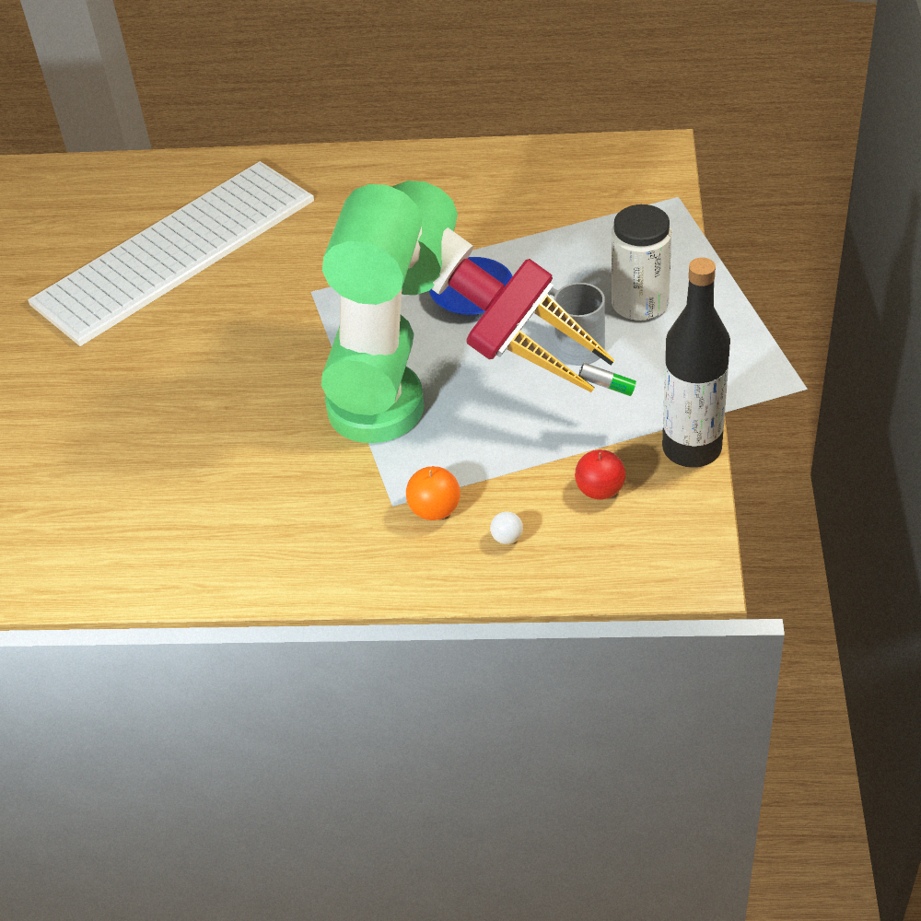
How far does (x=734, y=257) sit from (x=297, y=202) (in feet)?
4.655

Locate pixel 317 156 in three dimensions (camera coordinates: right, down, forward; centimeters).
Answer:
(-22.6, -48.0, 249.5)

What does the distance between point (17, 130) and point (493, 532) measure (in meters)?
2.606

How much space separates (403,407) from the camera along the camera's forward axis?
6.746ft

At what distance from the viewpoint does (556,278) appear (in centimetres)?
225.8

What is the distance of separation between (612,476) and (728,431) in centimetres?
128.9

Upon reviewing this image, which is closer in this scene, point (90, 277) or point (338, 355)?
point (338, 355)

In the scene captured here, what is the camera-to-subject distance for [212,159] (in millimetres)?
2507

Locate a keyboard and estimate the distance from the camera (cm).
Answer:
(169, 252), 233.2 cm

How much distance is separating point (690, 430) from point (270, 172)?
86.4cm

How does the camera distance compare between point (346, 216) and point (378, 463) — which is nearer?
point (346, 216)

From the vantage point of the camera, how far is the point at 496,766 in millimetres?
1788

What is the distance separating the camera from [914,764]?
7.140 ft

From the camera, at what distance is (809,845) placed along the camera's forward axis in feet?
8.365

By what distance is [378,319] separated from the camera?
1933 mm

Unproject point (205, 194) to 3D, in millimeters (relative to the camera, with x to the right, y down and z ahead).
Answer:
(-391, -408, 2425)

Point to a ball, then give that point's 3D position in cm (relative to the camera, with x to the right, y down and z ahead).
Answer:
(507, 528), at (5.6, 8.2, 190.7)

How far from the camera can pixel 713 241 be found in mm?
3566

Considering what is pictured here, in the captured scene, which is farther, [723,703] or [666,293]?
[666,293]
